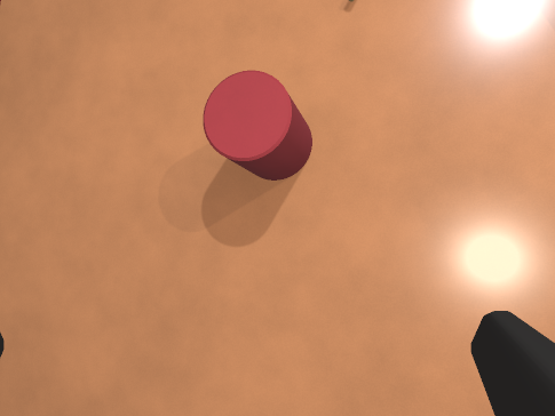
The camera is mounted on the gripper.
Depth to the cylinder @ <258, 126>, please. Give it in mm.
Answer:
215 millimetres
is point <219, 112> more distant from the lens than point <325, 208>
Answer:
No
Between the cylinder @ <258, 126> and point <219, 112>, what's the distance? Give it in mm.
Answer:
22 millimetres
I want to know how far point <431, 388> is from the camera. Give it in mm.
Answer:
246 millimetres
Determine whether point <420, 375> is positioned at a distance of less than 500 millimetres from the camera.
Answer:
Yes
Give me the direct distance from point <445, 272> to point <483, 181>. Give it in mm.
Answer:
54 millimetres
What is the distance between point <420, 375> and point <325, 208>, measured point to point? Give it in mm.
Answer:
105 millimetres
